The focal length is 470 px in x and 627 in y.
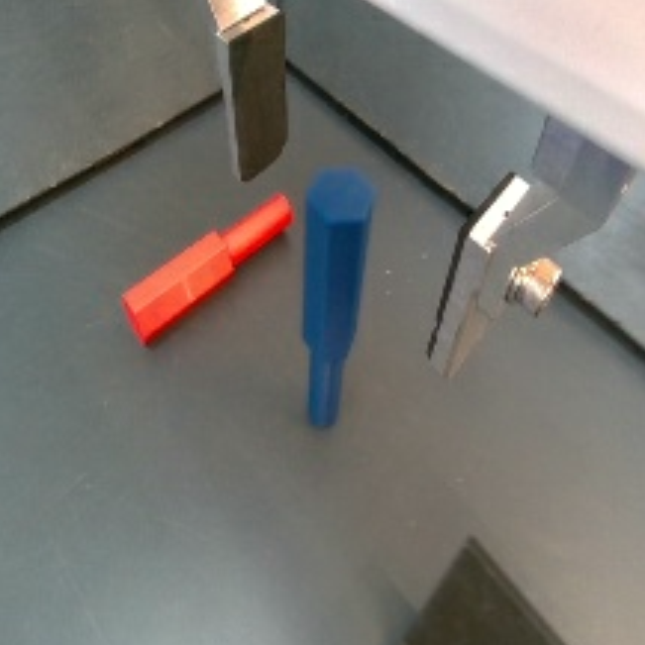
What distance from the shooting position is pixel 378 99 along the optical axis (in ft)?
1.08

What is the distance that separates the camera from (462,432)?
224 mm

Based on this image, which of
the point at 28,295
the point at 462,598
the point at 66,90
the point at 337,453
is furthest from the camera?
the point at 66,90

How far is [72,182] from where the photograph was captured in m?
0.29

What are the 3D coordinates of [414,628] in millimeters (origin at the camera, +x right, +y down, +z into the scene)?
(34, 85, 170)

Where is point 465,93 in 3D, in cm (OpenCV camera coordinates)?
(9.0, -10.9, 29.7)

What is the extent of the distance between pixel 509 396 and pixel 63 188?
0.28m

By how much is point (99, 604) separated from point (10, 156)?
0.21 meters

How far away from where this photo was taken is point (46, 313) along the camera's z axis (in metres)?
0.24

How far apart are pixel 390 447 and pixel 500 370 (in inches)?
2.79

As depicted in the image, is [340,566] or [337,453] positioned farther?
[337,453]

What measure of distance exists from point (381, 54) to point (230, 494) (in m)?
0.24

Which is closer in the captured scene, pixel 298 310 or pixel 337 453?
pixel 337 453

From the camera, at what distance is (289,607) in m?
0.18

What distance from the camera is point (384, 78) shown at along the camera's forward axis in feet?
1.06

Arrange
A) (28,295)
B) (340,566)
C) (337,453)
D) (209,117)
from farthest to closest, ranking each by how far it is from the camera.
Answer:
(209,117) > (28,295) > (337,453) > (340,566)

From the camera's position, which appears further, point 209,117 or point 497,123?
point 209,117

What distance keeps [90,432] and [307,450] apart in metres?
0.10

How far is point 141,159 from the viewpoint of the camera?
1.021 feet

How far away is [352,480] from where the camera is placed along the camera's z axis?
8.25 inches

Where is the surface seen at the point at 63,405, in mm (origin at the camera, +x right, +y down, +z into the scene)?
(-124, 30, 219)

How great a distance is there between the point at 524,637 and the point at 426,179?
219 mm

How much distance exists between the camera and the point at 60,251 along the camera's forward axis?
0.878ft
